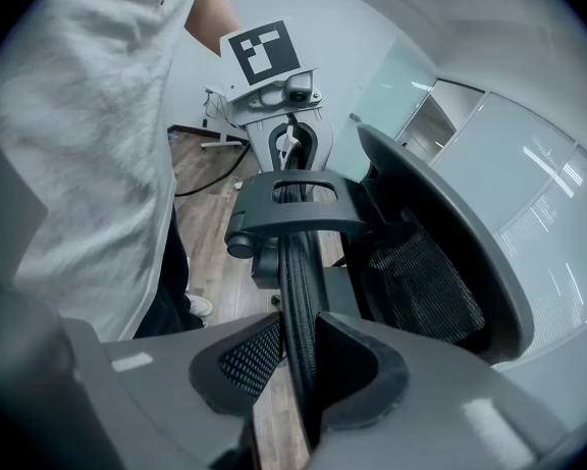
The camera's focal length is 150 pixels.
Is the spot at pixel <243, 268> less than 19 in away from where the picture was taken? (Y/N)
N
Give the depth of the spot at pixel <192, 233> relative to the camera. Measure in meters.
1.083
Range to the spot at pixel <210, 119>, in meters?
1.635
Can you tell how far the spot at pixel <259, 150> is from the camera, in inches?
6.4
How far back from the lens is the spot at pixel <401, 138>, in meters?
2.096
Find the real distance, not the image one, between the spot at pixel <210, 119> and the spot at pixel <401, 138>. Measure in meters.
3.006
